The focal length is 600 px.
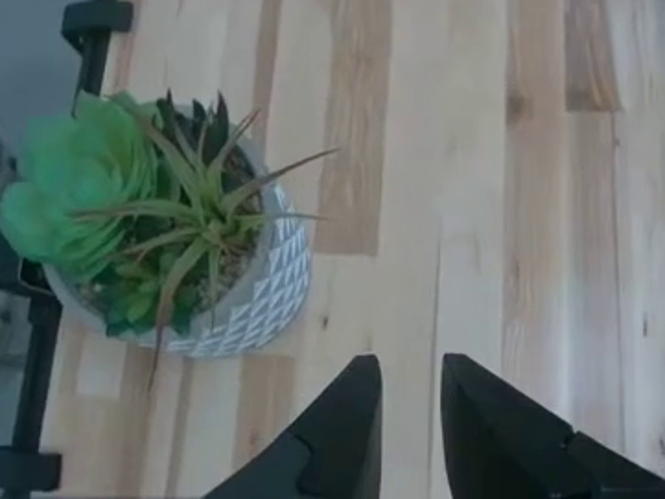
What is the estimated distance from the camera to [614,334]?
387 millimetres

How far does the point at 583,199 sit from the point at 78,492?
0.405 metres

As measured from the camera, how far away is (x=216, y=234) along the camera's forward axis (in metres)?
0.283

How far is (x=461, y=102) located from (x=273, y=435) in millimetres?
275

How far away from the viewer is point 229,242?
29.9 centimetres

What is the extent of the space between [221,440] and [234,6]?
13.39 inches

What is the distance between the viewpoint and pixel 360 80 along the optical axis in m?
0.462

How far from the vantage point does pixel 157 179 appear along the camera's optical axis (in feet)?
0.941

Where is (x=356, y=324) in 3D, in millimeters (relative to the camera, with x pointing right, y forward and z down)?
(17, 413, 53)

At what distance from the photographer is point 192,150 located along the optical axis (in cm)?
28.7

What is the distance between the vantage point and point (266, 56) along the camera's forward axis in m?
0.479

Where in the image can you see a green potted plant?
(159,216)

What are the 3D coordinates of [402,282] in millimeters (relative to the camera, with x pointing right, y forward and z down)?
(49, 416, 23)

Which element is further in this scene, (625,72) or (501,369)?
(625,72)

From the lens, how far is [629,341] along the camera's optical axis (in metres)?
0.385

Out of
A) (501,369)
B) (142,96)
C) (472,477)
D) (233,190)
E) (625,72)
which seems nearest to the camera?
(472,477)

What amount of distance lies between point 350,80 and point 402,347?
0.681ft

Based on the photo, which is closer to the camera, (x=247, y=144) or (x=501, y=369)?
(x=247, y=144)
